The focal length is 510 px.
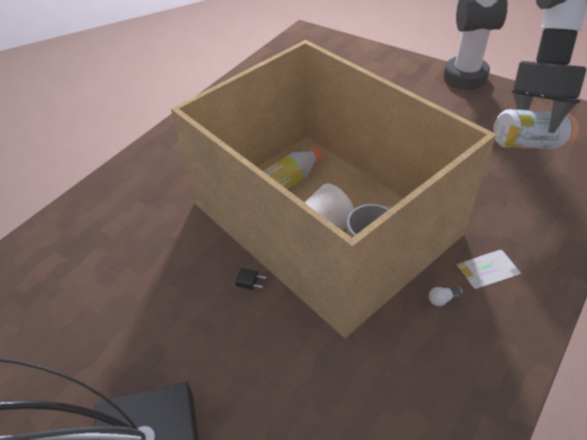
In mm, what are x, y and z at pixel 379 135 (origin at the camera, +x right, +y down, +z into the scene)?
(154, -151, 930)

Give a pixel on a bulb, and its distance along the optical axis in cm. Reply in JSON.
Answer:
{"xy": [444, 294], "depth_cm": 79.8}

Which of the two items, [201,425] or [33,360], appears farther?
[33,360]

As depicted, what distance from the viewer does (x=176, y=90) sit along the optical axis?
2.795 metres

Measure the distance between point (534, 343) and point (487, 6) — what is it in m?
0.700

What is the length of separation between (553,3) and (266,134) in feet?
1.714

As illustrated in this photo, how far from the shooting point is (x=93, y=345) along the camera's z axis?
0.786 metres

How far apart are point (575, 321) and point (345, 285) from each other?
375 millimetres

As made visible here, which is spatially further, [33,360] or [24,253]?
[24,253]

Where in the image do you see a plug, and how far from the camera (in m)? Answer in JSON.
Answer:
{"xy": [248, 278], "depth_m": 0.840}

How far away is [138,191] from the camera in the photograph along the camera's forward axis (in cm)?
101.5

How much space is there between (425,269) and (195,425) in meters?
0.441

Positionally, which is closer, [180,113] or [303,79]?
[180,113]

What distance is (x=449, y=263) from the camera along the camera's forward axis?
0.872m

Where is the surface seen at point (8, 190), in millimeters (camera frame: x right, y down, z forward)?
(-1303, -134, 2296)

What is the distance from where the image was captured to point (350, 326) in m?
0.773

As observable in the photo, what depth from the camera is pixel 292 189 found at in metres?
0.999

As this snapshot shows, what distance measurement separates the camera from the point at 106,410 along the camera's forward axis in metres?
0.666

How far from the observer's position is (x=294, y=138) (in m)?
1.083

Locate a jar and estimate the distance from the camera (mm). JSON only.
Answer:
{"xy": [533, 130], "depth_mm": 854}

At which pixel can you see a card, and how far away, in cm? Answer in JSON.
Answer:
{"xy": [488, 269], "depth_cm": 86.1}
